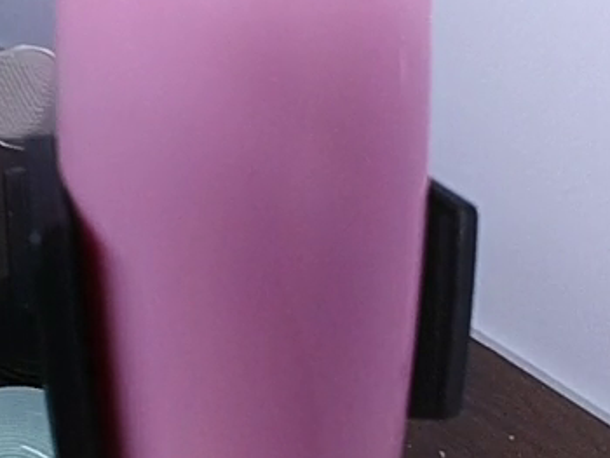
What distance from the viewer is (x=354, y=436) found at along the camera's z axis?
0.193 feet

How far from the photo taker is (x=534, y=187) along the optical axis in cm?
54.4

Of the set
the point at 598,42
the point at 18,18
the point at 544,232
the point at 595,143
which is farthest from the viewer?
the point at 18,18

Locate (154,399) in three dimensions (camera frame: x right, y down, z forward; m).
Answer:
(-0.014, 0.016, 0.054)

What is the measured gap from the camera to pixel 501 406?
53.9 centimetres

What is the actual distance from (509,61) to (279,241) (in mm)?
518

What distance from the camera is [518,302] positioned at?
59.8cm

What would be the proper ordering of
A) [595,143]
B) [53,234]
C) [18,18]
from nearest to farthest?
1. [53,234]
2. [595,143]
3. [18,18]

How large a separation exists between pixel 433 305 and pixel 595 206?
0.53 meters

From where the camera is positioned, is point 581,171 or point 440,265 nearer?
point 440,265

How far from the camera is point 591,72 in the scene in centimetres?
47.8

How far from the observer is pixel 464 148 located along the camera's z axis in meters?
0.56

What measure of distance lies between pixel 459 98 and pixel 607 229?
0.19 meters

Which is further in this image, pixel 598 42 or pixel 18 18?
pixel 18 18

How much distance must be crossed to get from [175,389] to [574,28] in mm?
524

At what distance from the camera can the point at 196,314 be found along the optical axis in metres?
0.05

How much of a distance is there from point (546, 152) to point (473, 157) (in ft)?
0.24

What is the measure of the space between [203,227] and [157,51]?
0.051 ft

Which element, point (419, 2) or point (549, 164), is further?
point (549, 164)

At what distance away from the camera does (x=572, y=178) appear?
52.4cm

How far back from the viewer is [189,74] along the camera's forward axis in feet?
0.16

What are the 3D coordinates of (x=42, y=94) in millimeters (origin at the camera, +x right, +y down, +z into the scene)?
(-112, -59, 232)

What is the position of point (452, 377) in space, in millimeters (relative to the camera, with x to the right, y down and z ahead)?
(17, 16, 63)
